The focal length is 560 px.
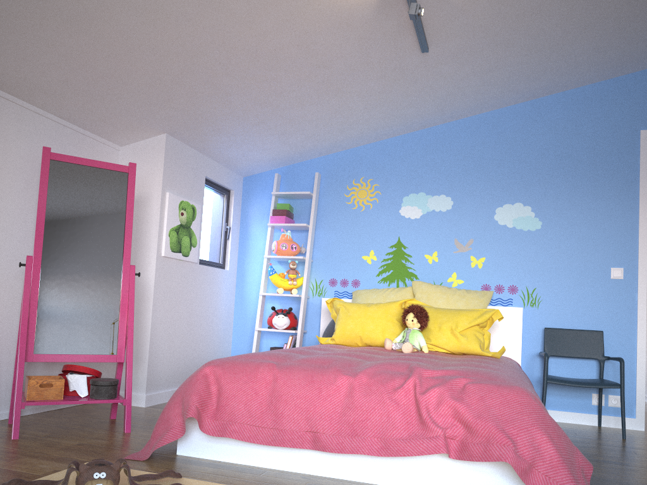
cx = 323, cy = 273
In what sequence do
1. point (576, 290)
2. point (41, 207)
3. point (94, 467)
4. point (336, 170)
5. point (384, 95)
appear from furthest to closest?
1. point (336, 170)
2. point (576, 290)
3. point (384, 95)
4. point (41, 207)
5. point (94, 467)

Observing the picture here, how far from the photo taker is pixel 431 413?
2.19 meters

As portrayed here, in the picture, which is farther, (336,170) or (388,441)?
(336,170)

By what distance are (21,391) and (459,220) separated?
3.18 m

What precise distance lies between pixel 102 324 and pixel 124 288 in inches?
8.8

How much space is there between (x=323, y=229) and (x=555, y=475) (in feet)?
9.98

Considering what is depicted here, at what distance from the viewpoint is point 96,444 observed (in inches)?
104

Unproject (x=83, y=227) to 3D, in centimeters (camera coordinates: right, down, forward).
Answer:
(-131, -25, 305)

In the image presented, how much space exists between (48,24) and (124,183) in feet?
3.03

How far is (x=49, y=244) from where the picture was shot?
2.95 metres

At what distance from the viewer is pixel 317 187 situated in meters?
4.65

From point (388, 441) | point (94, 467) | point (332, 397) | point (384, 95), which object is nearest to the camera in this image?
point (94, 467)

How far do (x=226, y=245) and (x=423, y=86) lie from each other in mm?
2084

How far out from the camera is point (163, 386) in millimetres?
3890

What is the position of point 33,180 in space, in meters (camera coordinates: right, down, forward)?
(-1.66, -0.53, 3.21)

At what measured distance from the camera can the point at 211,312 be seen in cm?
449

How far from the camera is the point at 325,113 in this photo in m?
3.93

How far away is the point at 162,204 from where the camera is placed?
3.80 meters

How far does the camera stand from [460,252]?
4.34 meters

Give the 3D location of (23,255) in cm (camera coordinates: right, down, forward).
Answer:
(-169, -10, 316)

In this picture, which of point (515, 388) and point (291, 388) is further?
point (291, 388)

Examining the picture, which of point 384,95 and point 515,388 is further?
point 384,95

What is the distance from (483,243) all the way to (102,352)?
281 cm
